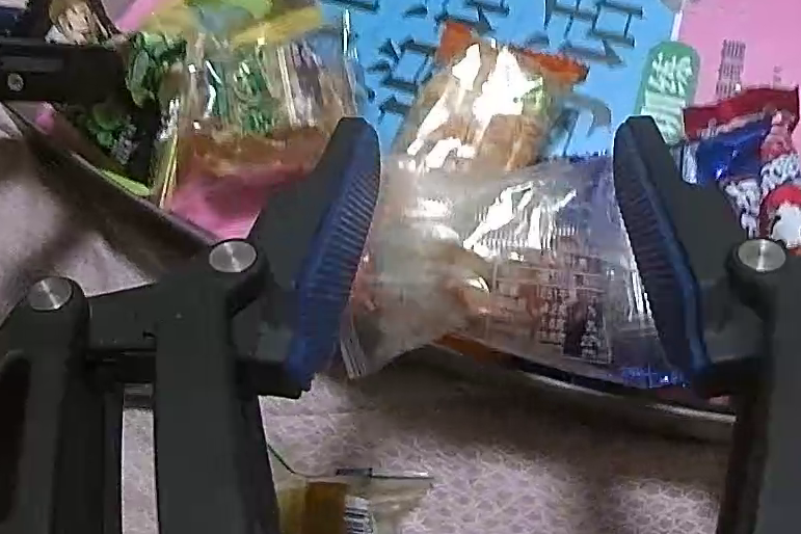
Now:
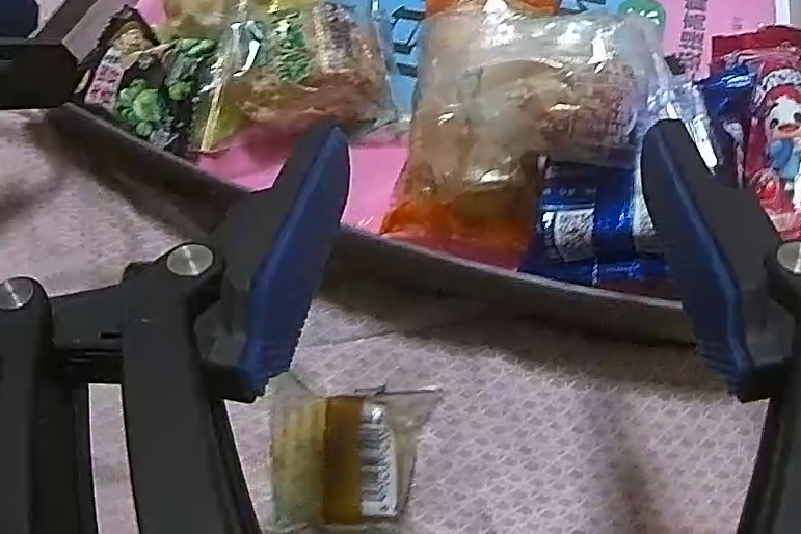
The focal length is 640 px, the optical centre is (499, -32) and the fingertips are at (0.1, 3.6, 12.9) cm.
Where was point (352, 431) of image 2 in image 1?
[333, 521]
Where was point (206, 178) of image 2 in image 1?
[179, 221]
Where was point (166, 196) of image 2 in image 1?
[139, 237]
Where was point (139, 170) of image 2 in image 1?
[114, 205]
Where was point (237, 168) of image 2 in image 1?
[204, 221]
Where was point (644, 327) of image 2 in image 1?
[660, 422]
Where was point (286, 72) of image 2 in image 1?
[248, 122]
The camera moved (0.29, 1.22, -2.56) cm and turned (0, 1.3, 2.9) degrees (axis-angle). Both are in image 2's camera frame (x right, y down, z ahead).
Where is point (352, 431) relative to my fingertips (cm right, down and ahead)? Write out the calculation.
Same point in image 1: (333, 521)
Lens distortion: too large to triangulate
Depth ~ 12.3 cm
Right of the camera ~ -3.6 cm
Down from the camera ~ 11.3 cm
From the fingertips = (right, down, depth) - fingertips = (-3.6, 11.3, 12.3) - (0.1, 3.6, 12.9) = (-3.7, 7.7, -0.6) cm
If I closed now, would that point be between the fingertips? no
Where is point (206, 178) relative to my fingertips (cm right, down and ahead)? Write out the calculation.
Same point in image 1: (179, 221)
Lens distortion: too large to triangulate
Depth ~ 17.2 cm
Right of the camera ~ -8.9 cm
Down from the camera ~ 6.4 cm
From the fingertips = (right, down, depth) - fingertips = (-8.9, 6.4, 17.2) - (0.1, 3.6, 12.9) = (-9.0, 2.8, 4.3) cm
If I closed now, would that point be between the fingertips? no
